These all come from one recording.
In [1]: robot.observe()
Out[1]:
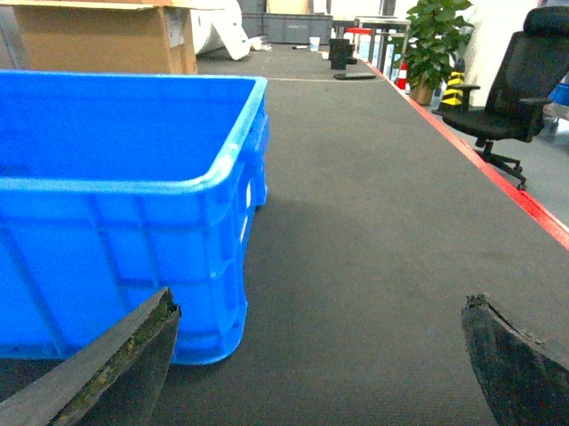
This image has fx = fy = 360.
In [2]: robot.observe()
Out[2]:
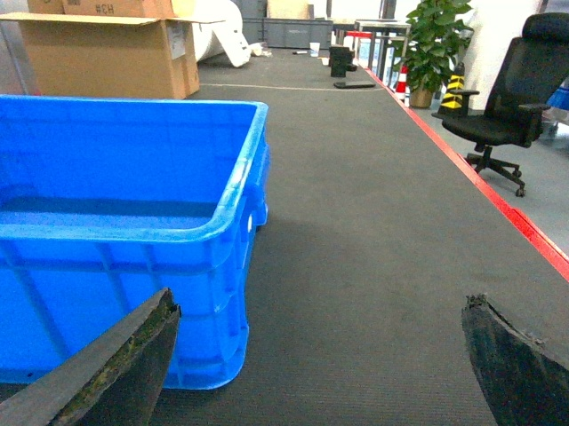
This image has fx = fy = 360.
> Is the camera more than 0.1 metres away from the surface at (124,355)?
nope
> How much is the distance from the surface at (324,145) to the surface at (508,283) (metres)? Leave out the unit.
0.548
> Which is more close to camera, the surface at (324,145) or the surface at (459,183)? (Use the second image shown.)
surface at (459,183)
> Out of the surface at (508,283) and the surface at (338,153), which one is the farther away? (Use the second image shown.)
surface at (338,153)
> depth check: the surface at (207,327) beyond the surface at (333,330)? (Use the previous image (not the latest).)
nope
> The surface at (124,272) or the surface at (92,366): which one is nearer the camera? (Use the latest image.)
surface at (92,366)
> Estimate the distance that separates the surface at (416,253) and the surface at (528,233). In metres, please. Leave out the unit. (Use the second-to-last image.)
0.182
